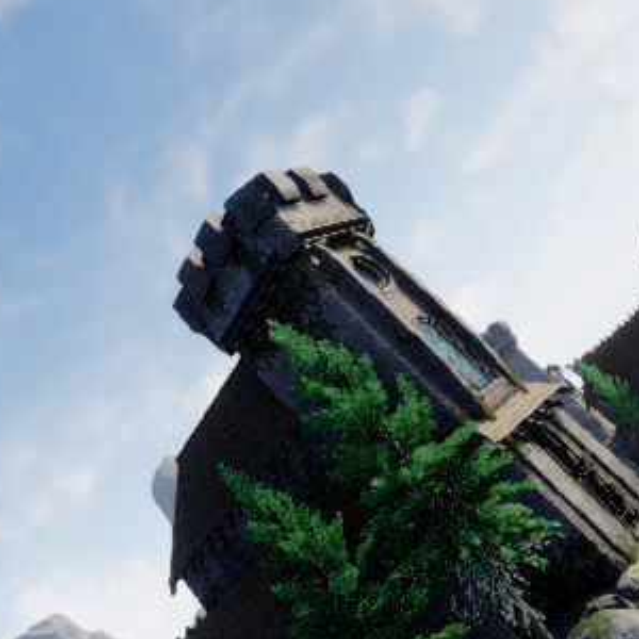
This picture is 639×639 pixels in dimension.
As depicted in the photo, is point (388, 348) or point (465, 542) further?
point (388, 348)

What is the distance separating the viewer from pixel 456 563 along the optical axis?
2187 centimetres

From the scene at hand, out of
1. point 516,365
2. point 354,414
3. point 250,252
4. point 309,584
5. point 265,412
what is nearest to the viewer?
point 354,414

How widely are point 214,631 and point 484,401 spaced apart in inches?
738

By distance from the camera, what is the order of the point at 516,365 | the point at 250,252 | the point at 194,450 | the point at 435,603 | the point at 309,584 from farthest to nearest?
the point at 516,365
the point at 194,450
the point at 250,252
the point at 435,603
the point at 309,584

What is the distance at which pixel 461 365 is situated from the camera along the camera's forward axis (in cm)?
2913

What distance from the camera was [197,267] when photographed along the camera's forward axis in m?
30.8

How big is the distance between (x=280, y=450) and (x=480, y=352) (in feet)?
32.1

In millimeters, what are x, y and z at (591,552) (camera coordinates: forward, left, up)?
(24826, -8953, -7950)

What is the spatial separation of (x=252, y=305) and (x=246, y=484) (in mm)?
8703

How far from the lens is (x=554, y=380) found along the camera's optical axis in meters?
82.9

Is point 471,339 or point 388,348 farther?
point 471,339

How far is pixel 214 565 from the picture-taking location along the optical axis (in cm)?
3626

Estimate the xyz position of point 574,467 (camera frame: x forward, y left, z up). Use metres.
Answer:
(27.09, -9.14, -5.52)

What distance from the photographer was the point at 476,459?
812 inches

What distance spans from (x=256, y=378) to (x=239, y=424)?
2.73 meters

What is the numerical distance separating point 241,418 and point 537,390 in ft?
45.6

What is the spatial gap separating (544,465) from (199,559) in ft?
63.0

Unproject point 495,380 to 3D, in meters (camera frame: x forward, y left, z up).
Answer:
(29.40, -6.89, -2.51)

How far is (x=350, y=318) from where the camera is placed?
28082 mm

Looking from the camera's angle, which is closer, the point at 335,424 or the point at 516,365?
the point at 335,424

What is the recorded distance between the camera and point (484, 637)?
24326mm

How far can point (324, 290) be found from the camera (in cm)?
2851
